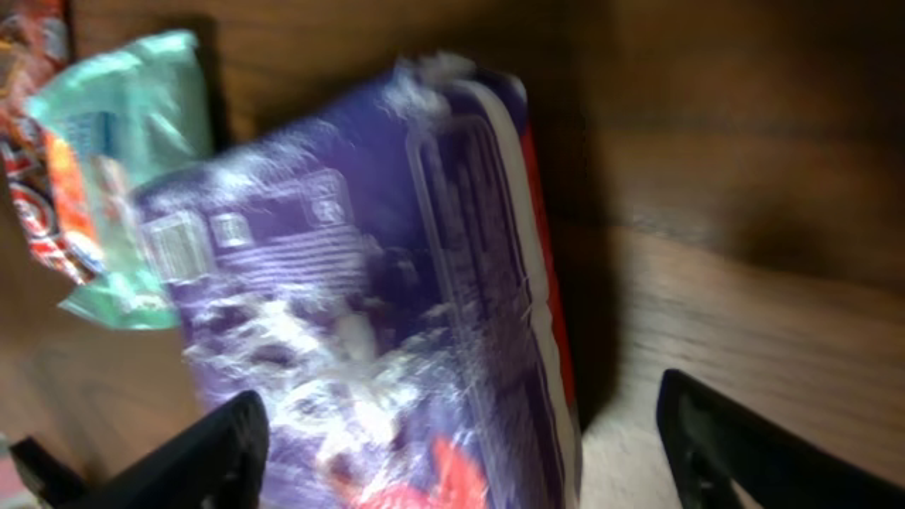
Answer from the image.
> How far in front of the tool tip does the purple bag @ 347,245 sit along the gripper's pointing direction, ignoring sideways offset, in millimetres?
26 millimetres.
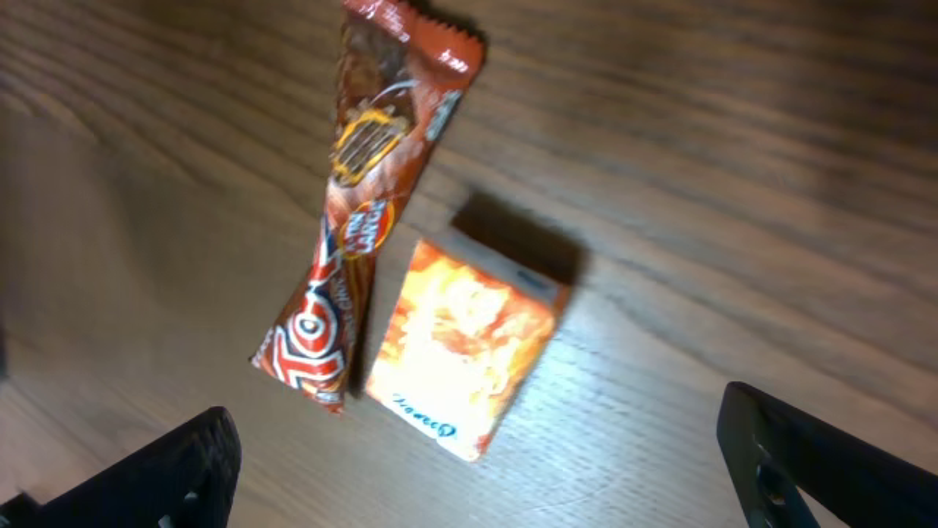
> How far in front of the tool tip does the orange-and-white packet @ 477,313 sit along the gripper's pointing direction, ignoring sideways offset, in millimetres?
64 millimetres.
